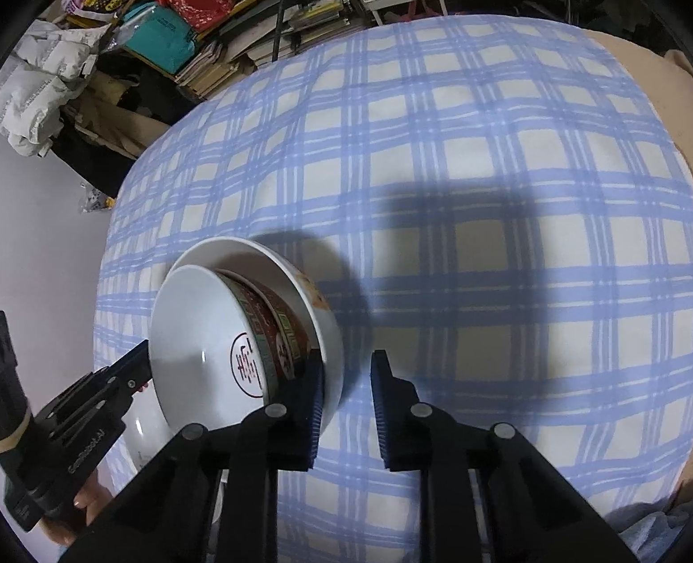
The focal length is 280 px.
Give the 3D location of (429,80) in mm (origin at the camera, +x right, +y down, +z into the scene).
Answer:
(64, -156, 164)

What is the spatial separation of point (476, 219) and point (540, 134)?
7.7 cm

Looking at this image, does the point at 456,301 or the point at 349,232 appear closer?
the point at 456,301

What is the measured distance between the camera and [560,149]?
0.115 m

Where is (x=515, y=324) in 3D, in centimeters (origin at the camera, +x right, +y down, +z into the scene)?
(8.7, 2.2, 12.1)

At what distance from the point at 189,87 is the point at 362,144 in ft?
3.301

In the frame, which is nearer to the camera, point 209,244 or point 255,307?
point 255,307

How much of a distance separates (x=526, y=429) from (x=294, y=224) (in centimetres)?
19.4

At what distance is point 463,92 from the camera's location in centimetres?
15.0

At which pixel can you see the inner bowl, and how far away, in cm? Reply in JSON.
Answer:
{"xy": [192, 331], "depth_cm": 15.9}

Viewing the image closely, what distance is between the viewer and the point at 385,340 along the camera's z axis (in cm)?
15.2

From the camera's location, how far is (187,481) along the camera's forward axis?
4.6cm

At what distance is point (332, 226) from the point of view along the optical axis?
0.576 feet

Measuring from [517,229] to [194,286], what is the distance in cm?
18.5

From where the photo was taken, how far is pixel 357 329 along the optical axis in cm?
16.1

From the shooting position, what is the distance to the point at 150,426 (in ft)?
0.757

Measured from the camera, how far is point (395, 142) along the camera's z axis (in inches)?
6.53

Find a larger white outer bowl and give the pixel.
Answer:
(241, 251)
